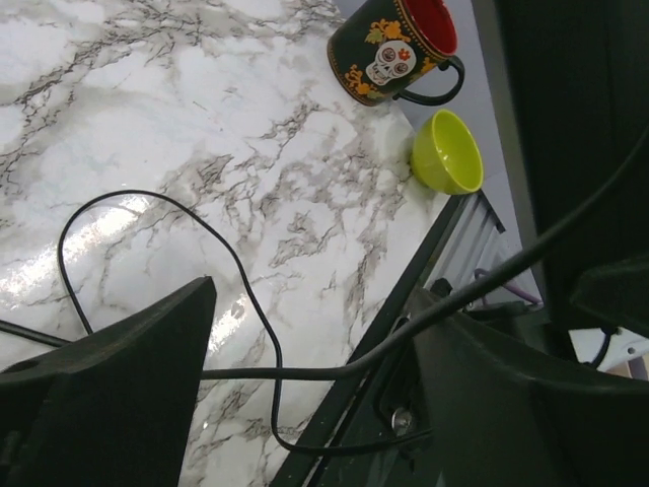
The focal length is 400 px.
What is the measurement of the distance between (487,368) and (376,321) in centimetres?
33.2

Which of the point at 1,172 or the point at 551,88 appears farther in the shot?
the point at 1,172

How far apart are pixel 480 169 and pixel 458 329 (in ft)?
1.556

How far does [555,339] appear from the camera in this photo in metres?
0.322

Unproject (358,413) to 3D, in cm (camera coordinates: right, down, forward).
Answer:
(2.8, 14.8, 35.6)

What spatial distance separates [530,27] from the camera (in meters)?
0.089

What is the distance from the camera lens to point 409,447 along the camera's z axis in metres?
0.378

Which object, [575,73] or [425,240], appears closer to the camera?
[575,73]

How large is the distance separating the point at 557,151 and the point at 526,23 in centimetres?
3.2

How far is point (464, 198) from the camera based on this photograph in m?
0.602

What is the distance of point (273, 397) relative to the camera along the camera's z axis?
30.6 cm

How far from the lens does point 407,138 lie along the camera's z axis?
0.538 metres

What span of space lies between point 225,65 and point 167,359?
327 millimetres

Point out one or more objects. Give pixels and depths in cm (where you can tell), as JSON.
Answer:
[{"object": "thin black cord", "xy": [304, 373]}, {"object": "skull mug", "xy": [395, 46], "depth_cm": 41.3}, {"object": "green bowl", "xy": [447, 152]}]

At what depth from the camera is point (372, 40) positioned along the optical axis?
1.389ft

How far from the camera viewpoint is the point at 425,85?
527 millimetres

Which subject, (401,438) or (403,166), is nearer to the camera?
(401,438)

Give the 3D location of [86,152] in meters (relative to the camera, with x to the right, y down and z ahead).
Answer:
(-0.160, -0.064, 0.262)
